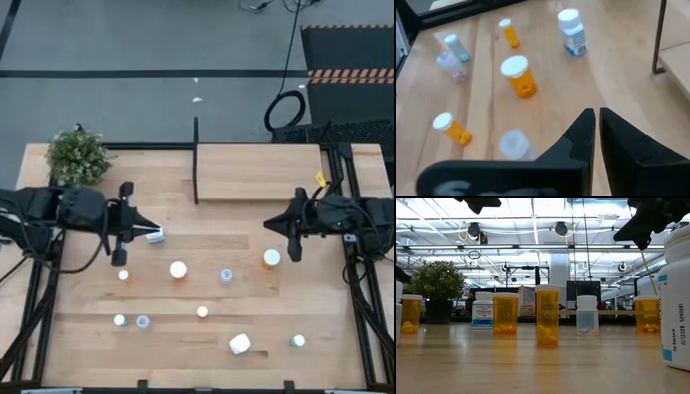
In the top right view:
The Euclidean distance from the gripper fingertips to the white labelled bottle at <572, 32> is 12 inches.
